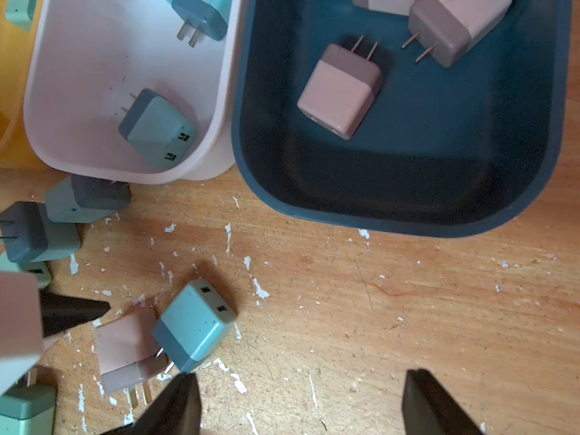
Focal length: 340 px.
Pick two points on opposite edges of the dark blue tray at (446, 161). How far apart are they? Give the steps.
Actual size: about 16.5 cm
Opposite edges: (241, 52), (566, 74)
Size in pixels = sqrt((566 - 241)^2 + (74 - 52)^2) = 326 px
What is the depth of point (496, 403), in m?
0.20
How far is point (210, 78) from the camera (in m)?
0.28
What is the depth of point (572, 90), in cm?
21.0
